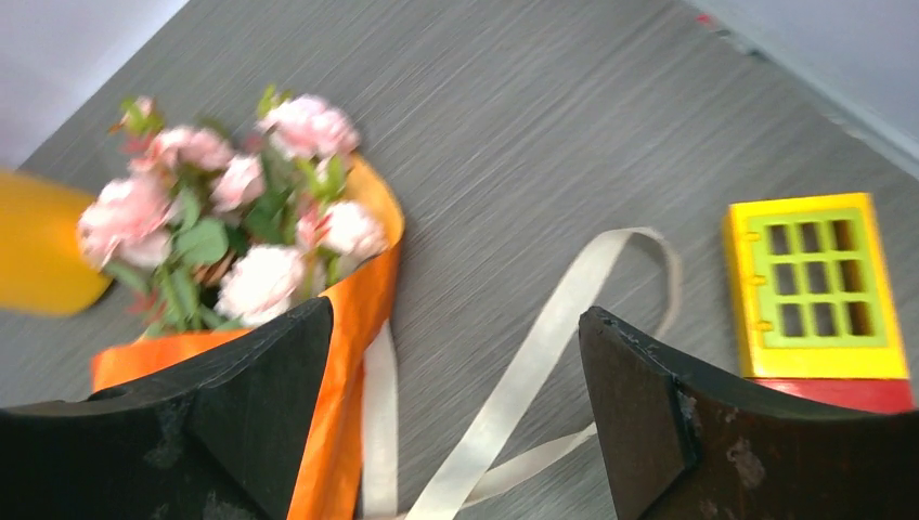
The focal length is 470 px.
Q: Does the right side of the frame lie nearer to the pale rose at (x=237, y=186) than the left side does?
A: no
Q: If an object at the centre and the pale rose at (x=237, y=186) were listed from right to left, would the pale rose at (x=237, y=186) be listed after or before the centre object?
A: after
